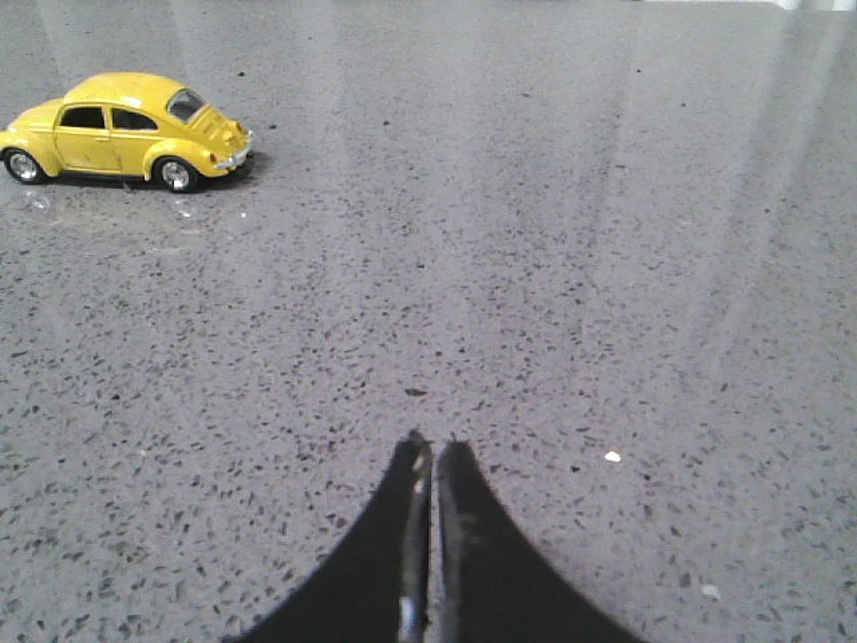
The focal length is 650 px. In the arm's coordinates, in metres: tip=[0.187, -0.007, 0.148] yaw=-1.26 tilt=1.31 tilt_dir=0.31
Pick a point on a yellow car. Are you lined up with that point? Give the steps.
Yellow car: at (126, 123)
Spot straight below the gripper: (441, 606)
Error right in the image: about -0.126 m
Error up in the image: about 0.198 m
Image right, in the arm's axes = (cos(yaw), sin(yaw)) = (cos(-1.26), sin(-1.26)) = (0.306, -0.952)
Image up, in the arm's axes = (-sin(yaw), cos(yaw)) = (0.952, 0.306)
Move = error right * image right + error up * image up = -0.126 * (0.306, -0.952) + 0.198 * (0.952, 0.306) = (0.150, 0.181) m
Target = tip + move = (0.187, -0.007) + (0.150, 0.181) = (0.337, 0.174) m
Distance to move = sqrt(0.150^2 + 0.181^2) = 0.235 m
Lined up (within 0.02 m)? 0.235 >= 0.02, so no
